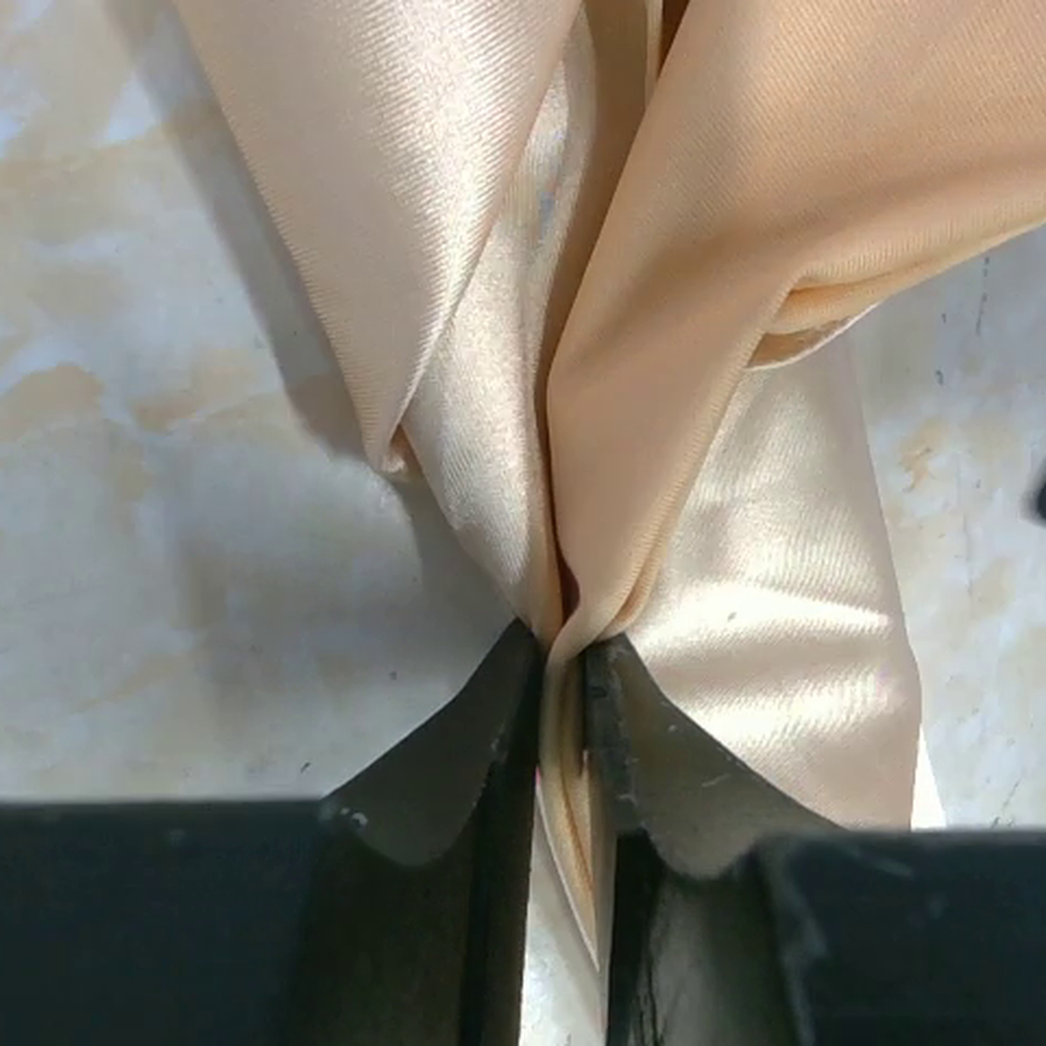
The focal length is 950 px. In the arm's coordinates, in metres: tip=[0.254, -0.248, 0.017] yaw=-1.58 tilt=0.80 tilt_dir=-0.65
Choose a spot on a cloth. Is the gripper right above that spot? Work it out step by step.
Cloth: pixel (604, 195)
Where the gripper would land: (539, 632)
Error right in the picture ~ 0.002 m
Error up in the picture ~ 0.067 m
Picture right, in the arm's axes = (cos(yaw), sin(yaw)) = (cos(-1.58), sin(-1.58)) = (-0.009, -1.000)
Picture up, in the arm's axes = (-sin(yaw), cos(yaw)) = (1.000, -0.009)
Move = error right * picture right + error up * picture up = 0.002 * (-0.009, -1.000) + 0.067 * (1.000, -0.009) = (0.067, -0.003) m
Target = tip + move = (0.254, -0.248) + (0.067, -0.003) = (0.321, -0.251) m
Length of the move = sqrt(0.067**2 + (-0.003)**2) = 0.067 m
Lined up (within 0.02 m)? 0.067 >= 0.02, so no
